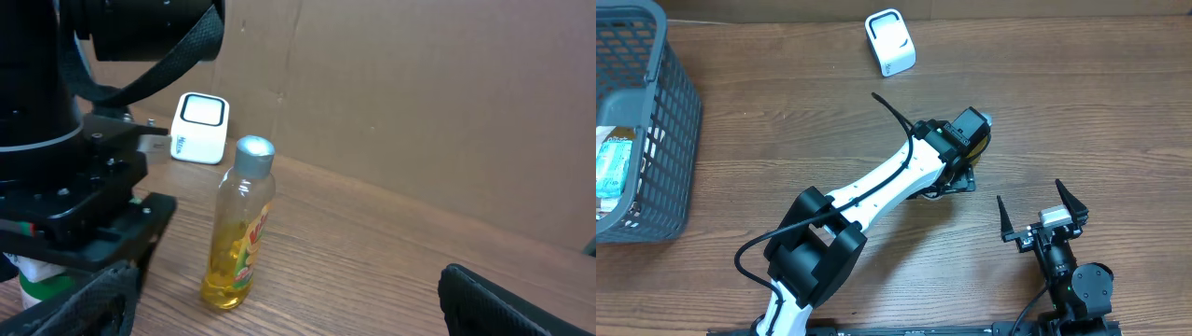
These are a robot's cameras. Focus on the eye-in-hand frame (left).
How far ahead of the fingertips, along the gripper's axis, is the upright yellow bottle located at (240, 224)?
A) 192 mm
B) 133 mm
B
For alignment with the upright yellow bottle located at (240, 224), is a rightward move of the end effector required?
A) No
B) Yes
A
